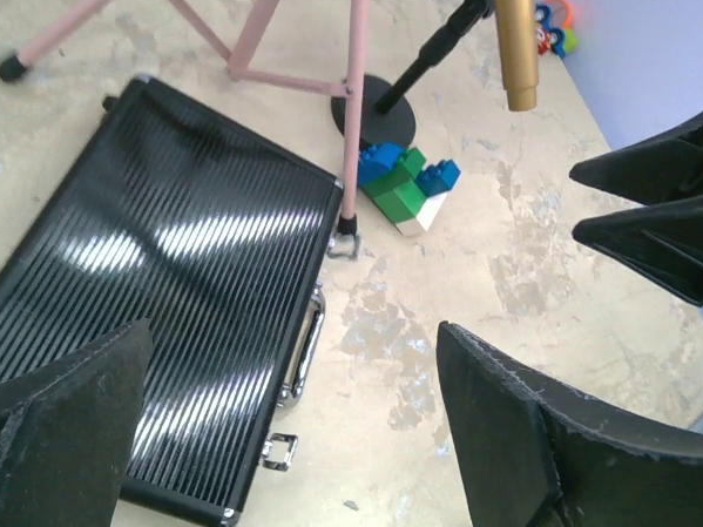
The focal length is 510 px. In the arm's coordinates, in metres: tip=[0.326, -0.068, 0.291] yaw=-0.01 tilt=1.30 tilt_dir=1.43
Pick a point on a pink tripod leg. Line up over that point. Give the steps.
Pink tripod leg: pixel (13, 68)
Going straight down, the gripper lands at: (163, 413)
Gap right in the image: about -0.148 m
Gap up in the image: about 0.269 m
Image right, in the arm's axes = (cos(yaw), sin(yaw)) = (cos(-0.01), sin(-0.01)) = (1.000, -0.010)
Image up, in the arm's axes = (-sin(yaw), cos(yaw)) = (0.010, 1.000)
Move = gap right * image right + gap up * image up = -0.148 * (1.000, -0.010) + 0.269 * (0.010, 1.000) = (-0.145, 0.270) m
Target = tip + move = (0.326, -0.068) + (-0.145, 0.270) = (0.181, 0.202) m
Distance to move = sqrt((-0.145)^2 + 0.270^2) = 0.306 m
Lined up before the move (within 0.02 m)? 0.306 >= 0.02, so no
